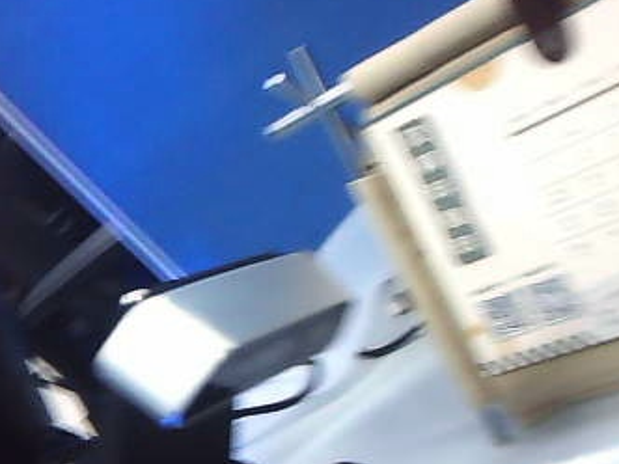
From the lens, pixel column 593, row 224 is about 296 mm away.
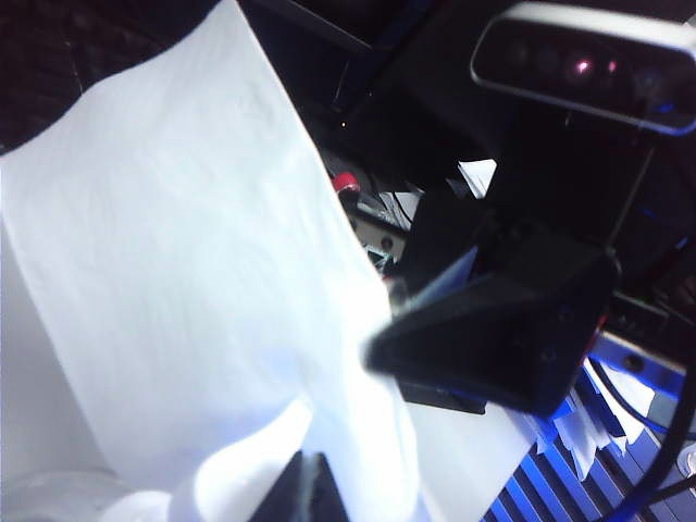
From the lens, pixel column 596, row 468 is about 740 mm away.
